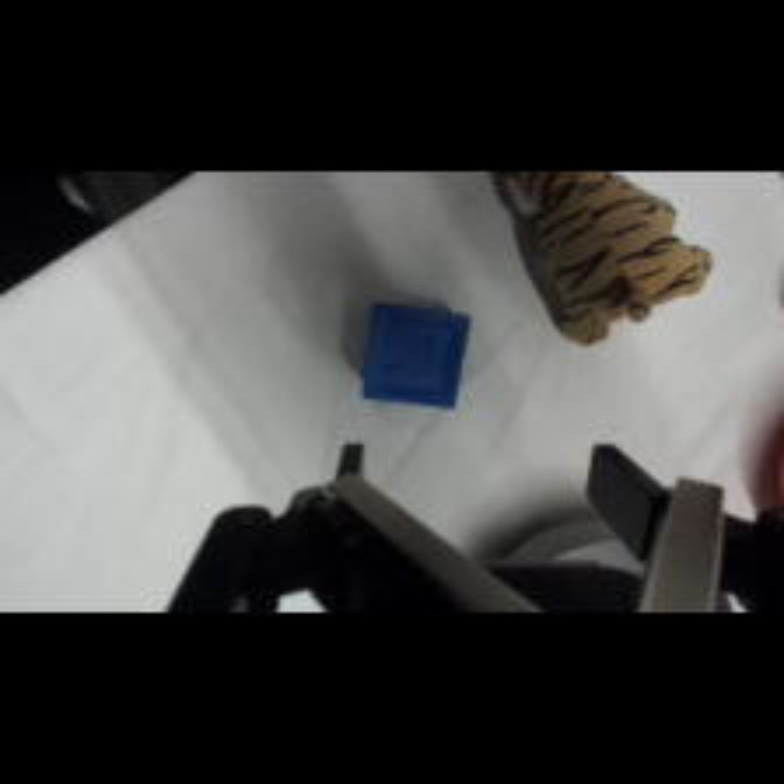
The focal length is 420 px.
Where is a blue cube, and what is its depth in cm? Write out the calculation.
Position in the image: (414, 358)
Edges: (367, 351), (464, 363)
Apparent size = sqrt((464 - 367)**2 + (363 - 351)**2) = 98 px
Real size ~ 5.7 cm
Depth = focal length * real size / apparent size = 420 * 5.7 / 98 = 24.4 cm
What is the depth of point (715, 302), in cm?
29.8
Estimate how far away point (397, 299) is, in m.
0.28
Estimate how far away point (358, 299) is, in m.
0.28
